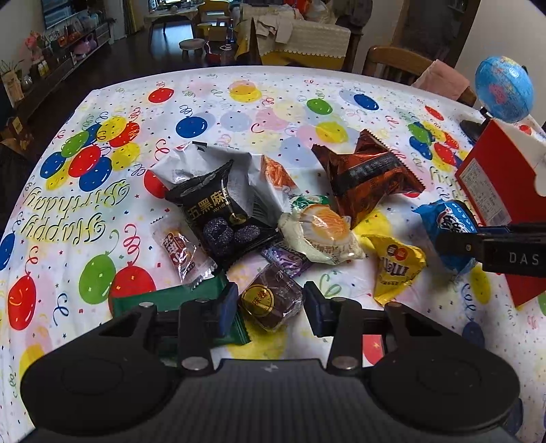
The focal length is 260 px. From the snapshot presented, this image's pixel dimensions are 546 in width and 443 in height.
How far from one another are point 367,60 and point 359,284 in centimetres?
78.4

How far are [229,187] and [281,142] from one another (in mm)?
128

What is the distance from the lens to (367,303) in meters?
0.183

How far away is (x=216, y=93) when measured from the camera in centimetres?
33.1

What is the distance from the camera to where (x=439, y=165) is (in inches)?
11.75

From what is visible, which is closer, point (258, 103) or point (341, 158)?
point (341, 158)

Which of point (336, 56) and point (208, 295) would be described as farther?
point (336, 56)

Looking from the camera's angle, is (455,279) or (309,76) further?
(309,76)

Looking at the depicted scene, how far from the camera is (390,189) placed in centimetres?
21.1

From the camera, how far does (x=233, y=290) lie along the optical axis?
13.0cm

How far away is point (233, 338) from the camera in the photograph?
0.511 feet

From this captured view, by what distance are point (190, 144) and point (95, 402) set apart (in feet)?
0.601

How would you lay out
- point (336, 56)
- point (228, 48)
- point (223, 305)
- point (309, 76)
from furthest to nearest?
1. point (228, 48)
2. point (336, 56)
3. point (309, 76)
4. point (223, 305)

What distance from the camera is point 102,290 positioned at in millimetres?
164

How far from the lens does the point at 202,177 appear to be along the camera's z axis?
0.178 metres

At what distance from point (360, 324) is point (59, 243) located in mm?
251

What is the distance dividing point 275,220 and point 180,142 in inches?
6.39

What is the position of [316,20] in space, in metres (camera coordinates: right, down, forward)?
(0.349, -1.562, 1.438)

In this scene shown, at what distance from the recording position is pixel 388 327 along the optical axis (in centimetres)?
8.2

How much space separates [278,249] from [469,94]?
0.955 m

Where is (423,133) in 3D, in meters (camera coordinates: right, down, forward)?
(0.248, -0.152, 0.340)

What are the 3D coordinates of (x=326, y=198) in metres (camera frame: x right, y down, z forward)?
(0.053, -0.027, 0.236)

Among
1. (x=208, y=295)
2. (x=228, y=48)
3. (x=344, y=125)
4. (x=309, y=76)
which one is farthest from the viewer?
(x=228, y=48)
